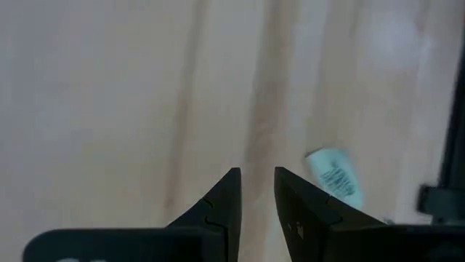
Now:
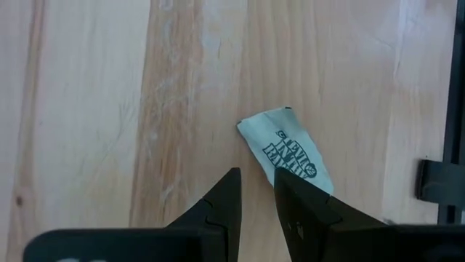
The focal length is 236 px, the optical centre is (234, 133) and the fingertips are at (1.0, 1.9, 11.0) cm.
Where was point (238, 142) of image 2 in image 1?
[305, 170]
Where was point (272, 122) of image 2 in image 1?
[327, 157]
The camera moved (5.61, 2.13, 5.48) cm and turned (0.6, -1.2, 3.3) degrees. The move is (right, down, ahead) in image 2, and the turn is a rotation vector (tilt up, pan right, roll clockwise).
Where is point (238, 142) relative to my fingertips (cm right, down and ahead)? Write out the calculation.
Same point in image 1: (305, 170)
Lens distortion: small
Corrected for the turn = (305, 170) rotated by (-0.6, 1.2, -3.3) degrees = (313, 168)
Parallax in x = 313 − 238 = 75 px
Pixels from centre = 313 − 234 = 79 px
Depth = (focal length × move right − pixels from centre × move ahead) ÷ parallax = (236 × 5.61 − 79 × 5.48) ÷ 75 = (1323.96 − 432.92) ÷ 75 = 891.04 ÷ 75 = 11.9 cm
Right of the camera = (x − centre x) × depth ÷ focal length = (238 − 234) × 11.9 ÷ 236 = 0.2 cm
Down from the camera = (y − centre y) × depth ÷ focal length = (142 − 133) × 11.9 ÷ 236 = 0.5 cm
From the fingertips = (right, down, depth) − fingertips = (0.2, 0.5, 11.9) − (1.0, 1.9, 11.0) = (-0.8, -1.4, 0.9) cm
Is that point where the fingertips would close? maybe
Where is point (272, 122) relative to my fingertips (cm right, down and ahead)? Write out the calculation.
Same point in image 1: (327, 157)
Lens distortion: small
Corrected for the turn = (327, 157) rotated by (-0.6, 1.2, -3.3) degrees = (334, 154)
Parallax in x = 334 − 272 = 62 px
Pixels from centre = 334 − 234 = 100 px
Depth = (focal length × move right − pixels from centre × move ahead) ÷ parallax = (236 × 5.61 − 100 × 5.48) ÷ 62 = (1323.96 − 548) ÷ 62 = 775.96 ÷ 62 = 12.5 cm
Right of the camera = (x − centre x) × depth ÷ focal length = (272 − 234) × 12.5 ÷ 236 = 2.0 cm
Down from the camera = (y − centre y) × depth ÷ focal length = (122 − 133) × 12.5 ÷ 236 = -0.6 cm
From the fingertips = (right, down, depth) − fingertips = (2.0, -0.6, 12.5) − (1.0, 1.9, 11.0) = (1.0, -2.5, 1.5) cm
Is that point where the fingertips would close? no
